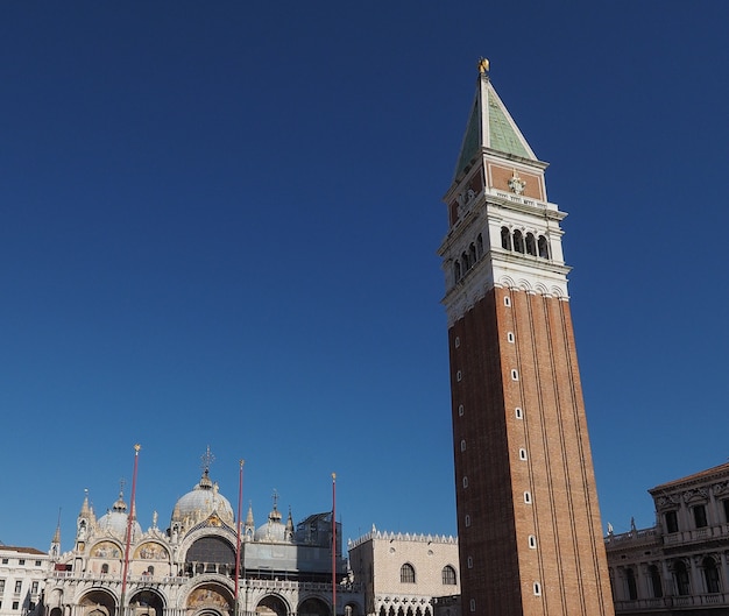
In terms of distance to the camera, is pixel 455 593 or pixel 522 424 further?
pixel 455 593

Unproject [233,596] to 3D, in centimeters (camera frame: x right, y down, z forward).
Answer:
(-1114, 2457, 6438)

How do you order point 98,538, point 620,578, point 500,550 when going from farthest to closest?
point 98,538, point 620,578, point 500,550

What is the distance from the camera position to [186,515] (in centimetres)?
7375

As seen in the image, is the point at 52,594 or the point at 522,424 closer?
the point at 522,424

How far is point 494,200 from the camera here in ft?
183

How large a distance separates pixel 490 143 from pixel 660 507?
29.6m

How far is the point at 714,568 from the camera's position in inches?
1866

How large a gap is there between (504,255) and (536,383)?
9462mm

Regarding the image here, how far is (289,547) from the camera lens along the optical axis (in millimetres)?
69812

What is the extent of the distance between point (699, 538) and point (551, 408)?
12227mm

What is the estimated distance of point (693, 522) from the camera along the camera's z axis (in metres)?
49.2

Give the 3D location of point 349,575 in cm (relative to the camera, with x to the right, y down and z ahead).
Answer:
(-139, 2566, 7250)

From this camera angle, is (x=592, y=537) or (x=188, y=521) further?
(x=188, y=521)

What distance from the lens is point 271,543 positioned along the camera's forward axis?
69.6 m

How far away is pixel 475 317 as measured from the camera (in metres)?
54.6

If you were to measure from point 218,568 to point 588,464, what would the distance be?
3497 cm

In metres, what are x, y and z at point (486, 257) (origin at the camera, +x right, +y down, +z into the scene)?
(8.68, -3.57, 54.00)

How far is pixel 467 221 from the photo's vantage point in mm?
58094

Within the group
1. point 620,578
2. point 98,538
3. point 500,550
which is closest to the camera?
point 500,550

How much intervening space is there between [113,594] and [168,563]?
5499mm

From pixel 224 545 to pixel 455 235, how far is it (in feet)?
114

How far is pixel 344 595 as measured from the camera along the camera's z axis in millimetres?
66562
